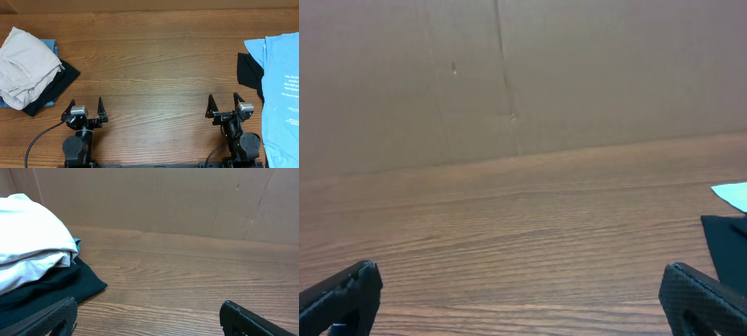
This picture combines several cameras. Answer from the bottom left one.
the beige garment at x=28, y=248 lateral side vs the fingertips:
left
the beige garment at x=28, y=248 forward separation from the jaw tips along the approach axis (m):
0.138
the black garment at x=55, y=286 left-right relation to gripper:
left
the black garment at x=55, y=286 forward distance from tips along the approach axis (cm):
13.8
